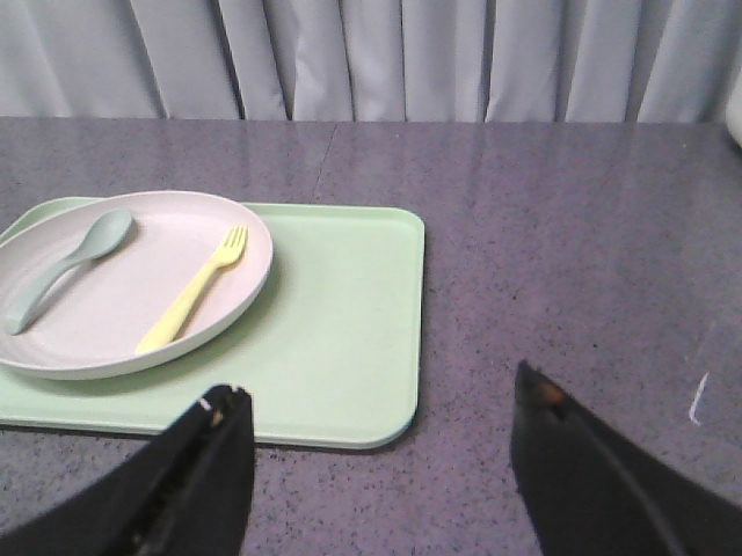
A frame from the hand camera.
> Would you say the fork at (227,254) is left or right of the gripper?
Left
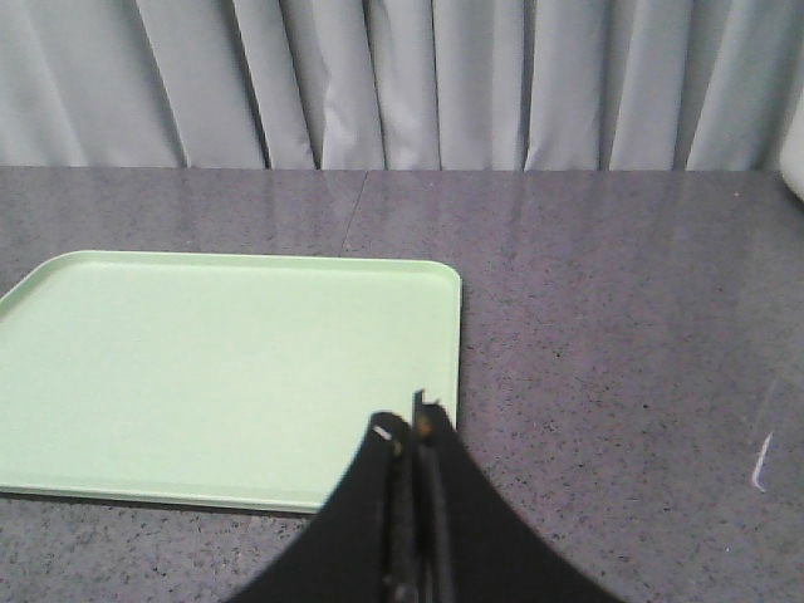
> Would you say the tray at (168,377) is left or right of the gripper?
Left
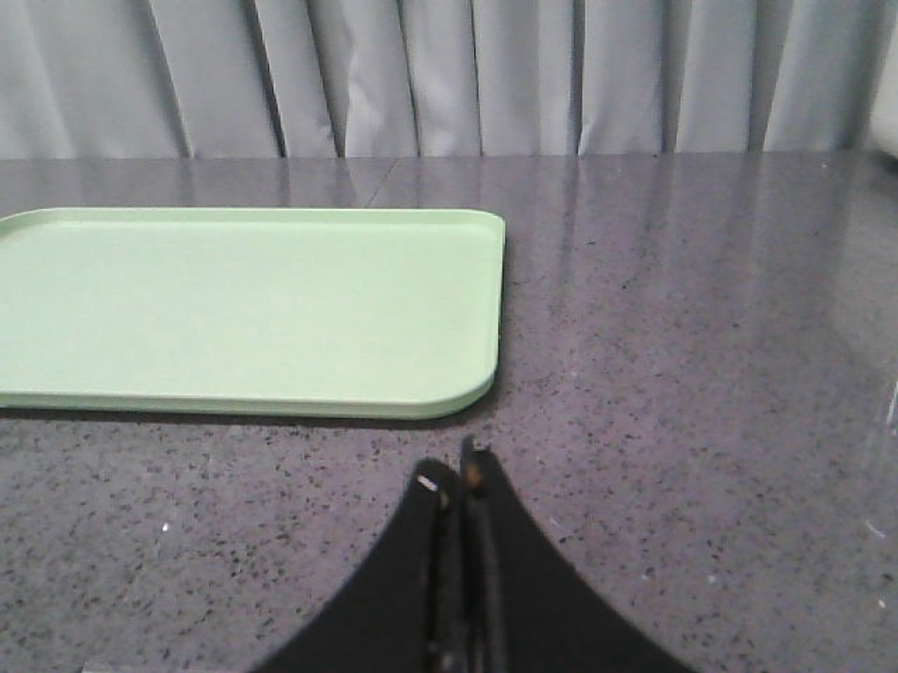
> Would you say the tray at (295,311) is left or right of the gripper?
Left
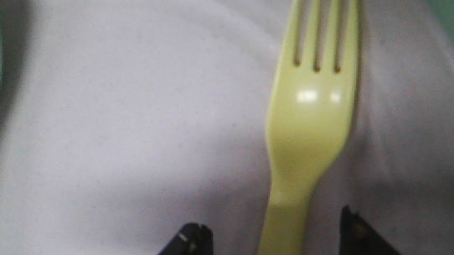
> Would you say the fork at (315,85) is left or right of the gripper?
Right
